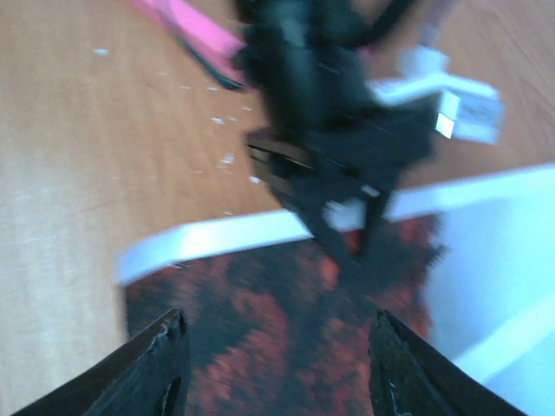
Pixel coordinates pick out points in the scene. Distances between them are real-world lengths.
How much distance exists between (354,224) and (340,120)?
7.5cm

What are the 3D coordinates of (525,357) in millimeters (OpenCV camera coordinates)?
(194, 119, 263)

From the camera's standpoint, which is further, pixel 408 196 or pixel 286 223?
pixel 408 196

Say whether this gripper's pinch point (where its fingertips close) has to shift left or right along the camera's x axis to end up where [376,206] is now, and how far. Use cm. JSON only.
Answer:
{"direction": "right", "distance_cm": 5.3}

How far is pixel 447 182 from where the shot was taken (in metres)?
0.30

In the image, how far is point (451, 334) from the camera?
0.25m

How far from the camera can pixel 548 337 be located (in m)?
0.27

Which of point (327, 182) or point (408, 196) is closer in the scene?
point (327, 182)

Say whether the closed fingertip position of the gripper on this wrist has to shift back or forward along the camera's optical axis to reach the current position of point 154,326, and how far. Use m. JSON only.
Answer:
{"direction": "back", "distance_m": 0.019}

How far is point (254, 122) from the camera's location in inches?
10.92

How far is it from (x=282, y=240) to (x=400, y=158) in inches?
2.90

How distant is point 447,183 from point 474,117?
132 millimetres

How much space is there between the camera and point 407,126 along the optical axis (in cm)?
14.3

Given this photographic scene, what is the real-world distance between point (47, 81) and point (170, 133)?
0.10 metres

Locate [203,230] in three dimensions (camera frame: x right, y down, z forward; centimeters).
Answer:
(-3.7, 1.2, 17.0)

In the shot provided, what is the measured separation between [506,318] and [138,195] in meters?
0.30

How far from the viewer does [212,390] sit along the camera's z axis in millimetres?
178

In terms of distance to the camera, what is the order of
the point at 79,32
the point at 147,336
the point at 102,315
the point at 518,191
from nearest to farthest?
the point at 147,336 < the point at 102,315 < the point at 79,32 < the point at 518,191

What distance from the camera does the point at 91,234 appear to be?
22.8 centimetres

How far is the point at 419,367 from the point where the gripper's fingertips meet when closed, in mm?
42

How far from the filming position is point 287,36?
141 mm

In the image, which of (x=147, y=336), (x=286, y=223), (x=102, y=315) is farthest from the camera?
(x=102, y=315)

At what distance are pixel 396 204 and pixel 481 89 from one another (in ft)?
0.27

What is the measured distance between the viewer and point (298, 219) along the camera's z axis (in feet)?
0.62

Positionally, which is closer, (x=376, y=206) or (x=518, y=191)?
(x=376, y=206)

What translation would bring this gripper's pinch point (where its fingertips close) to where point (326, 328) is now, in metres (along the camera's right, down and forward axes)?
(0.029, 0.042, 0.111)

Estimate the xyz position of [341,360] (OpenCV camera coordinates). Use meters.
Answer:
(0.040, 0.096, 0.210)
